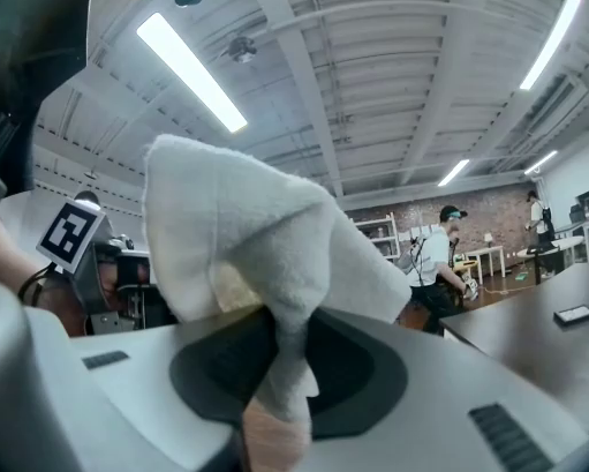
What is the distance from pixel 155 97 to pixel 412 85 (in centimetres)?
308.6

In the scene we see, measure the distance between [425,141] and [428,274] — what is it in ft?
6.968

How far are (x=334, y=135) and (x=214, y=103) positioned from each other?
6.257 feet

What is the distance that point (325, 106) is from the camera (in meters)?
1.854

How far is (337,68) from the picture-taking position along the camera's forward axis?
1318 mm

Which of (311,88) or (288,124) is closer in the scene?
(311,88)

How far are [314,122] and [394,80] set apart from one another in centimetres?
112.2

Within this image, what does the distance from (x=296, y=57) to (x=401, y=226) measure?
429.1 centimetres

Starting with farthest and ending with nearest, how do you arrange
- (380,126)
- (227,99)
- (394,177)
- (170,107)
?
1. (394,177)
2. (380,126)
3. (170,107)
4. (227,99)

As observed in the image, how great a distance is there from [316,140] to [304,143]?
20.3 centimetres

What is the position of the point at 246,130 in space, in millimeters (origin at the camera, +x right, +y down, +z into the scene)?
(-704, -1500, 2198)

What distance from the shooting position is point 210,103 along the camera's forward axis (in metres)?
1.145

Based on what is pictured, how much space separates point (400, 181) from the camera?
3.665 metres

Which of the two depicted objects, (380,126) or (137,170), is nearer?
(380,126)

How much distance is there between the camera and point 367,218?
14.424ft

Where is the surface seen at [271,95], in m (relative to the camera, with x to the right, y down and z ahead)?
(-0.269, -1.614, 1.634)

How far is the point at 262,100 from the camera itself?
1.703m

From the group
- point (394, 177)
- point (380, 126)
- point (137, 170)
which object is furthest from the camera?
point (394, 177)

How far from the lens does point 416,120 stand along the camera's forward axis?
2022 millimetres

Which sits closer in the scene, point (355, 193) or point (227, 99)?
point (227, 99)

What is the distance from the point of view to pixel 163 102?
1410 millimetres

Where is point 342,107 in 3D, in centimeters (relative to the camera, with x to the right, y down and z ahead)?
(63.9, -165.0, 187.6)

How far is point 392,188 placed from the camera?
12.625ft
